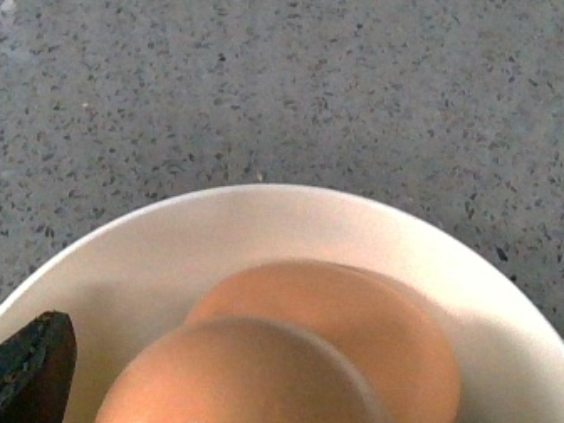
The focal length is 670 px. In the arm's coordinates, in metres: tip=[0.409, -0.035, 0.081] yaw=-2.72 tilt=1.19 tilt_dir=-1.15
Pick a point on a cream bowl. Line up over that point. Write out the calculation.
Cream bowl: at (546, 400)
Going straight down, the gripper lands at: (330, 338)
Error right in the picture ≈ 0.040 m
Error up in the picture ≈ -0.001 m
Picture right, in the arm's axes = (cos(yaw), sin(yaw)) = (cos(-2.72), sin(-2.72)) = (-0.912, -0.409)
Picture up, in the arm's axes = (-sin(yaw), cos(yaw)) = (0.409, -0.912)
Move = error right × picture right + error up × picture up = 0.040 × (-0.912, -0.409) + (-0.001) × (0.409, -0.912) = (-0.037, -0.015) m
Goal = tip + move = (0.409, -0.035) + (-0.037, -0.015) = (0.372, -0.050) m
Distance to move = √((-0.037)² + (-0.015)²) = 0.040 m
Lined up to begin with (within 0.02 m)? 0.040 ≥ 0.02, so no
